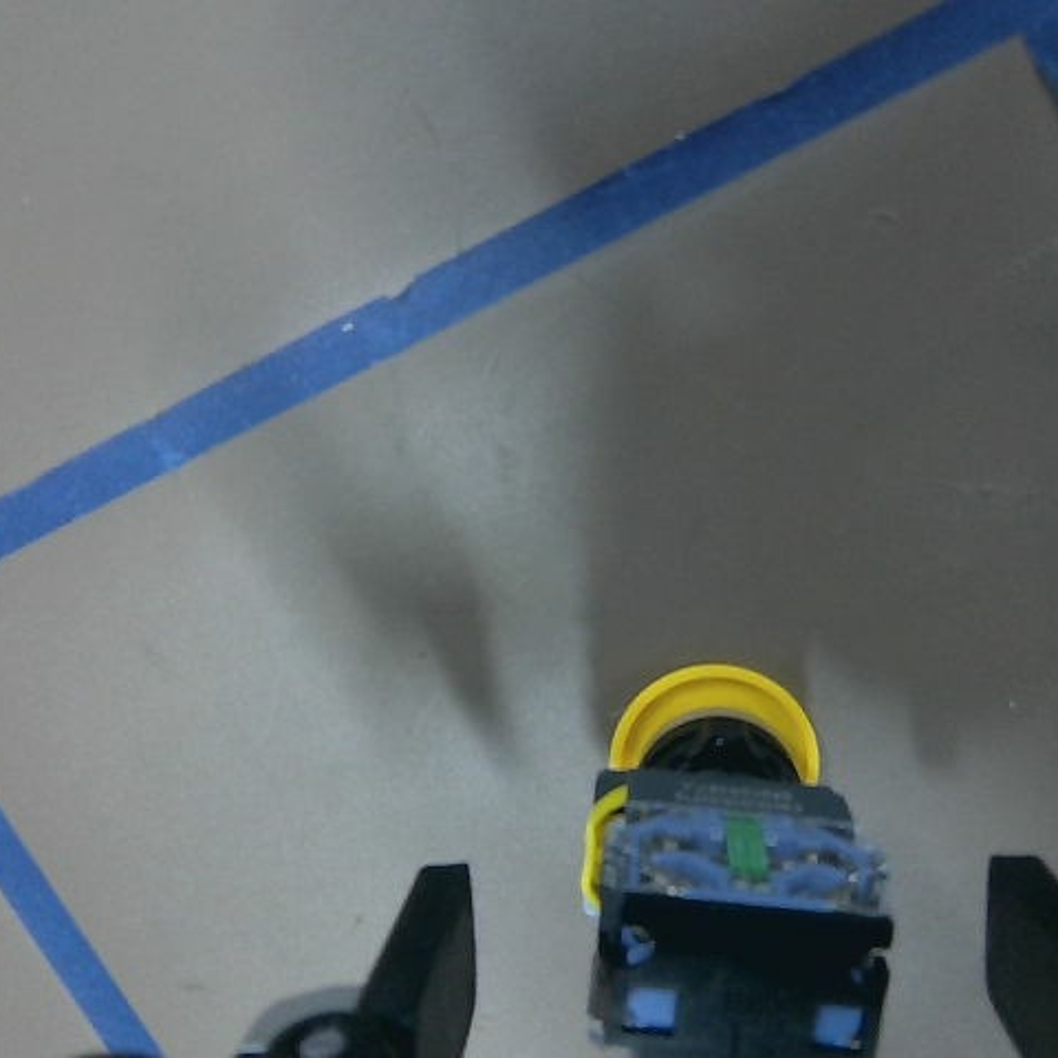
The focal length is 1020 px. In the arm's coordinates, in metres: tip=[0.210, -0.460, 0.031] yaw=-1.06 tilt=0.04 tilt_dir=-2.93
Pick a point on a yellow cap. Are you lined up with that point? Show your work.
Yellow cap: at (695, 693)
Spot straight below the gripper: (724, 899)
Offset right in the image ≈ -0.004 m
Offset up in the image ≈ 0.024 m
Image right, in the arm's axes = (cos(yaw), sin(yaw)) = (cos(-1.06), sin(-1.06)) = (0.489, -0.872)
Image up, in the arm's axes = (-sin(yaw), cos(yaw)) = (0.872, 0.489)
Move = offset right × image right + offset up × image up = -0.004 × (0.489, -0.872) + 0.024 × (0.872, 0.489) = (0.019, 0.015) m
Goal = tip + move = (0.210, -0.460) + (0.019, 0.015) = (0.229, -0.445) m
Length of the move = √(0.019² + 0.015²) = 0.024 m
Lined up (within 0.02 m)? 0.024 ≥ 0.02, so no
